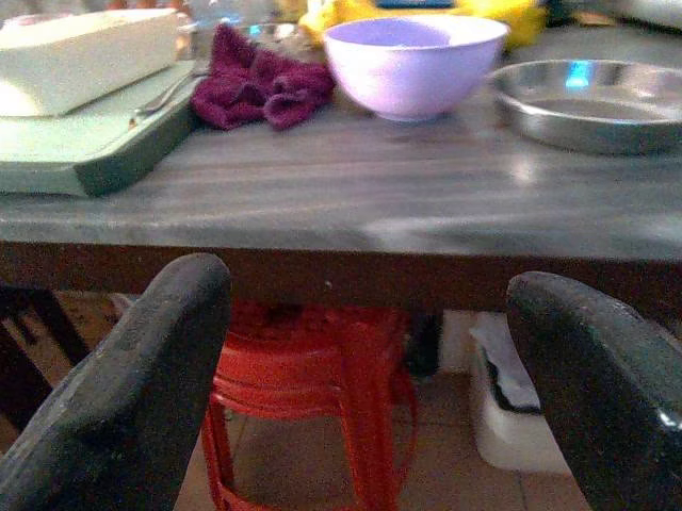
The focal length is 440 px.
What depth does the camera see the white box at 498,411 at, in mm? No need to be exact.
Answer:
719 mm
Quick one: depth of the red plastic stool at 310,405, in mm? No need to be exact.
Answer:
533 mm
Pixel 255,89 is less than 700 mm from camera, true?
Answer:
yes
